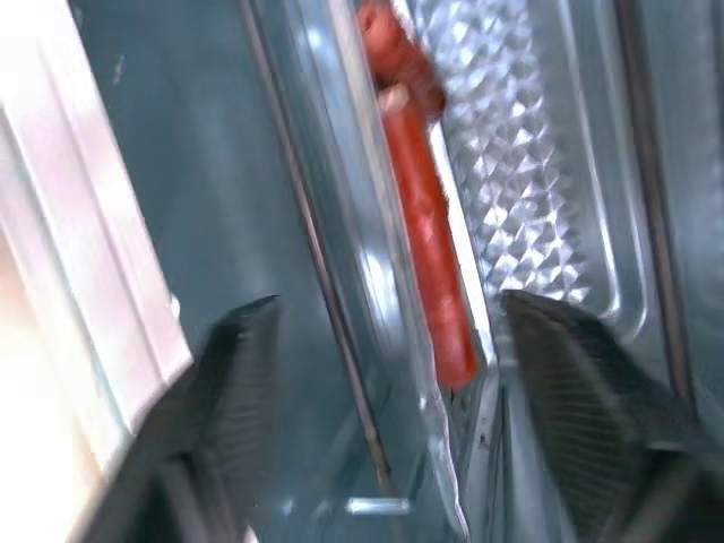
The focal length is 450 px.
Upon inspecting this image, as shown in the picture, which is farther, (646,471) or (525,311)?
(525,311)

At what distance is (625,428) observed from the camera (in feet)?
0.197

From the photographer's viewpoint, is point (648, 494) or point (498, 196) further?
point (498, 196)

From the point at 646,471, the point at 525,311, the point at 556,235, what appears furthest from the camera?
the point at 556,235

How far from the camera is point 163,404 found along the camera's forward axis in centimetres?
6.6

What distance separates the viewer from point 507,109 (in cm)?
25.8

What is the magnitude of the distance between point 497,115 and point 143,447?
0.841 ft

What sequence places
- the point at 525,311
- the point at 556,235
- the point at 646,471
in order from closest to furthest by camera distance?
the point at 646,471, the point at 525,311, the point at 556,235

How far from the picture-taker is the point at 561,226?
263 millimetres

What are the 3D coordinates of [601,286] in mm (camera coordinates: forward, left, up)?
(262, -145, -9)

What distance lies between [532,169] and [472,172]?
0.035 m

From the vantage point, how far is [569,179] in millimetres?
255

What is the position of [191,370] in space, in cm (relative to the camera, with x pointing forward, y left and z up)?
(7.3, 2.7, -1.6)

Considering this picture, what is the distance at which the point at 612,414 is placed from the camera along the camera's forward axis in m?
0.062

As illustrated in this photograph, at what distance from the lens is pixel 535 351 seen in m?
0.087

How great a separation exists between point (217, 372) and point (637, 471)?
0.061 m

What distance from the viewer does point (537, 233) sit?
0.269m

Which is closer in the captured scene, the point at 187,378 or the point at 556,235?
the point at 187,378

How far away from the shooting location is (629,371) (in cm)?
6.6

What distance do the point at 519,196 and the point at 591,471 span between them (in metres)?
0.224

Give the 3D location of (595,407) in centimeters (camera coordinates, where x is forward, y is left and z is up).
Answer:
(6.6, -3.6, -2.0)

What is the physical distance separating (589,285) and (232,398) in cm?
25.2
